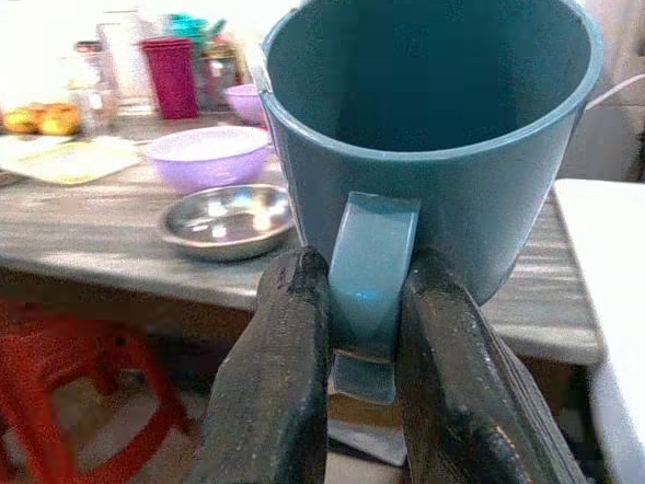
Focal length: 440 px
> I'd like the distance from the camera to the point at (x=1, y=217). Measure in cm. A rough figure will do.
The point at (x=1, y=217) sits about 55 cm away.
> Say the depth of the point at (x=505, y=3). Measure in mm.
About 113 mm from the camera.
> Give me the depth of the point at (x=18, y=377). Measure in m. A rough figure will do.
I'd estimate 0.72 m.
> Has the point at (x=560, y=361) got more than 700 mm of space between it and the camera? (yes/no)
No.
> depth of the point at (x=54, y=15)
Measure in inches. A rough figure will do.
The depth is 37 in.
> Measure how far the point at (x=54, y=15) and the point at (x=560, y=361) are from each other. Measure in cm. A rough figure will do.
Roughly 112 cm.
